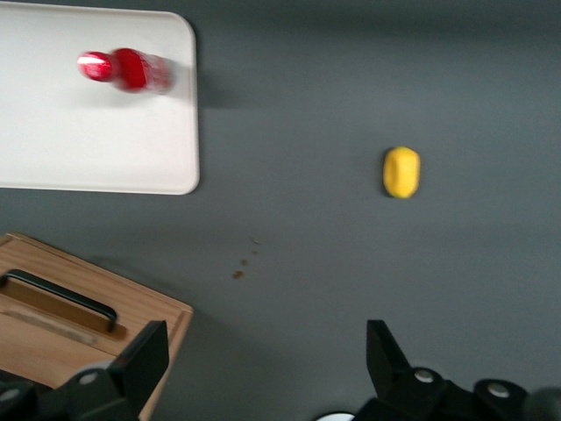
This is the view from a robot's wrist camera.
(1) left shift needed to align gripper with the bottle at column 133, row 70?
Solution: yes
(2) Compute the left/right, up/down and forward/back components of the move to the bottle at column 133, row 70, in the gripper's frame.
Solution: left 16.4cm, then up 18.3cm, then forward 25.2cm
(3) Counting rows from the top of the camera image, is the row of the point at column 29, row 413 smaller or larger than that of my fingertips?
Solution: larger
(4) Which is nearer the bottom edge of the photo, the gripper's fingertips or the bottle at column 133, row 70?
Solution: the gripper's fingertips
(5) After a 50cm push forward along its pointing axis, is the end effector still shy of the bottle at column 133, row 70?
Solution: no
